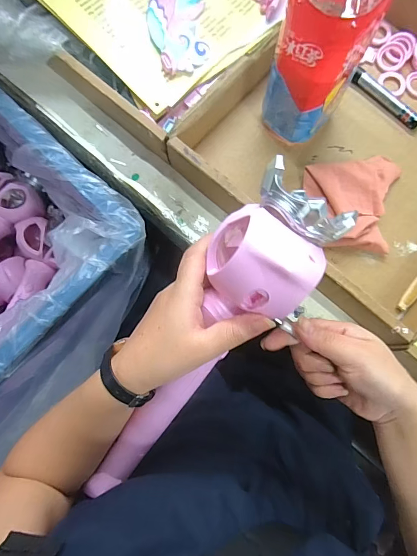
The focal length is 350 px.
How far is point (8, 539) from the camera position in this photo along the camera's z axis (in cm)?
19.0

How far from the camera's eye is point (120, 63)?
433 mm

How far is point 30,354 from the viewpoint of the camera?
409 mm

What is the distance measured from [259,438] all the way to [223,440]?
44 millimetres

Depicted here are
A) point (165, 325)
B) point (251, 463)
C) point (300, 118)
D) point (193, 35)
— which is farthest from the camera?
point (193, 35)

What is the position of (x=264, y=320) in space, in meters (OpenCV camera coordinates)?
(0.040, 0.031, 0.253)

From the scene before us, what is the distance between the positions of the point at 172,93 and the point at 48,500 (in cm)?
44.7

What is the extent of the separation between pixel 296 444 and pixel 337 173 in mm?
334

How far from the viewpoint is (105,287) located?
1.509 ft

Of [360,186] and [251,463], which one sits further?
[360,186]

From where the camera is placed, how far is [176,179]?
0.457 m

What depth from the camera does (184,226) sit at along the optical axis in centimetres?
44.3

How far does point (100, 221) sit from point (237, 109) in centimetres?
23.2

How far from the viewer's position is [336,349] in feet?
0.933

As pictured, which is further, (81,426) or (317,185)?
(317,185)

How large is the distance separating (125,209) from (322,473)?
0.392m

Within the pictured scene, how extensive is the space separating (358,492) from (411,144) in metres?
0.453

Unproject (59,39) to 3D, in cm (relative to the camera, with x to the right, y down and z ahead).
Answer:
(-17.3, -27.4, 43.1)

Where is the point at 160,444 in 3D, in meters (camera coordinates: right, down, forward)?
(-0.054, 0.188, 0.382)

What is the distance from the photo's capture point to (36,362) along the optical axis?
0.461m

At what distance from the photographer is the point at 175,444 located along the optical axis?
387 millimetres

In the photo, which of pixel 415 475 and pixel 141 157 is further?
pixel 141 157

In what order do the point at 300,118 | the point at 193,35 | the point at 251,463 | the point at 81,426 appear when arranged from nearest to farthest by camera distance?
the point at 81,426 → the point at 251,463 → the point at 300,118 → the point at 193,35
